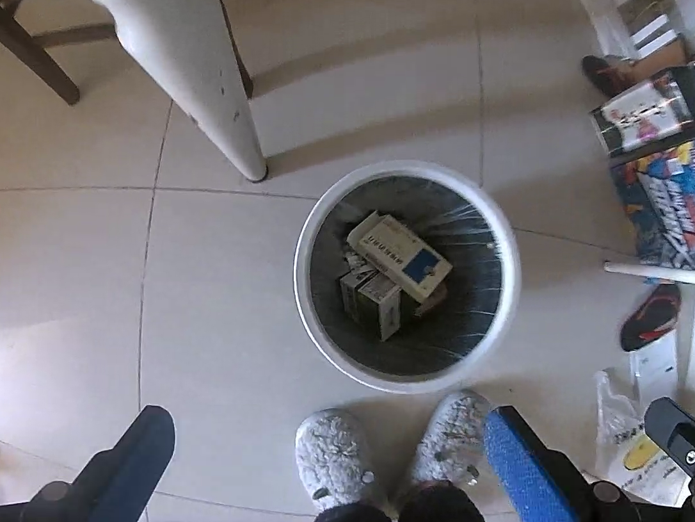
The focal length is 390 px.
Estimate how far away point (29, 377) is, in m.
0.645
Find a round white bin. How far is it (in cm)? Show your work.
Pixel: (302, 271)
Edge pixels: (347, 376), (463, 176)
Size in the image = √((463 - 347)² + (376 - 176)²) = 231 px
True size ≈ 24.6 cm
Depth = focal length · true size / size in the image = 390 · 24.6 / 231 = 41.5 cm
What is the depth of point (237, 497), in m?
0.663
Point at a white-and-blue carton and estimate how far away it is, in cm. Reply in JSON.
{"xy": [401, 255], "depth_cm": 50.8}
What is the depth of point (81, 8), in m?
0.610
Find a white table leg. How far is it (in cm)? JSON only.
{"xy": [222, 118], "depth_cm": 33.8}
